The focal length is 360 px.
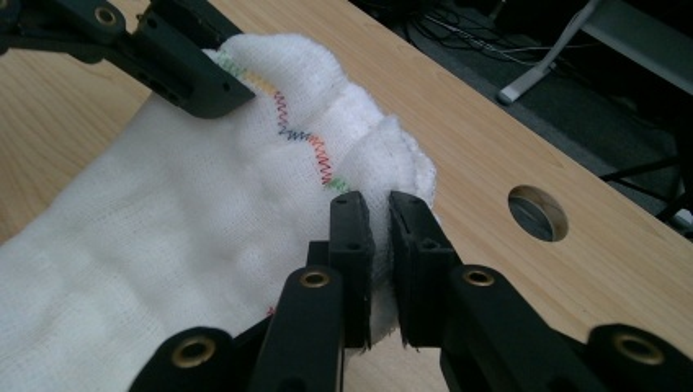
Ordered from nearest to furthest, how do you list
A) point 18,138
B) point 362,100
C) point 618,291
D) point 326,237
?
1. point 326,237
2. point 362,100
3. point 18,138
4. point 618,291

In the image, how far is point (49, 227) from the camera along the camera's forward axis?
0.129 metres

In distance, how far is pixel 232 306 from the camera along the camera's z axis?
0.120 metres

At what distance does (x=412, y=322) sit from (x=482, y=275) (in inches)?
0.73

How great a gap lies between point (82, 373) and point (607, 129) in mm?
1983

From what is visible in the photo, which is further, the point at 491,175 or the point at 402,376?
the point at 491,175

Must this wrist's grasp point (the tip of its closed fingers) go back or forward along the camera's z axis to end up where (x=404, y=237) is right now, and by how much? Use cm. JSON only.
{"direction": "back", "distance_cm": 3.4}

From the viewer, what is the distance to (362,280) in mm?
71

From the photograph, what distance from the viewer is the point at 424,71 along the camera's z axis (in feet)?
1.103

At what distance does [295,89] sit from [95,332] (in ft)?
0.334

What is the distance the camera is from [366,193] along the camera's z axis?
9.9 cm

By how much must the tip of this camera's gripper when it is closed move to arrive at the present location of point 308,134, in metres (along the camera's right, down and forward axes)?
(-0.021, -0.026, 0.003)

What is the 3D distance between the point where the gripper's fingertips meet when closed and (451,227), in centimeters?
14.3

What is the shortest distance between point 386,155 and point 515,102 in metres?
1.664

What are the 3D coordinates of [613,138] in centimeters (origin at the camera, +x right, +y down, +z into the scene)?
(119.4, -25.7, 157.1)

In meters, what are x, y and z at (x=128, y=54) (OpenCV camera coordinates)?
(-0.067, -0.044, 0.109)

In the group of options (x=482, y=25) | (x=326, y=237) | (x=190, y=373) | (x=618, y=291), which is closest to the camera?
(x=190, y=373)

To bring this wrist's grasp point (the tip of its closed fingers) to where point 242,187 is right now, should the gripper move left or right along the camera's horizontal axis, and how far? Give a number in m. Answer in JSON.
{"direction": "left", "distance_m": 0.044}

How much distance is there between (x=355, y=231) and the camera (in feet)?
0.256

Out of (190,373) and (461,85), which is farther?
(461,85)

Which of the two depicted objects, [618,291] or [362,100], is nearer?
[362,100]

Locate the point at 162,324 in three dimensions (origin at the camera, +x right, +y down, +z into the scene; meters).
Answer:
(-0.062, 0.044, 0.120)

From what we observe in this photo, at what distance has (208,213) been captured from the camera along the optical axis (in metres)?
0.125

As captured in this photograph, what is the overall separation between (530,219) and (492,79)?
1.515 metres

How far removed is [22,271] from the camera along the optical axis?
12.5 centimetres

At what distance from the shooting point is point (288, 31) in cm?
31.9

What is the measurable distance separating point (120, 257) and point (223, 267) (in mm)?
39
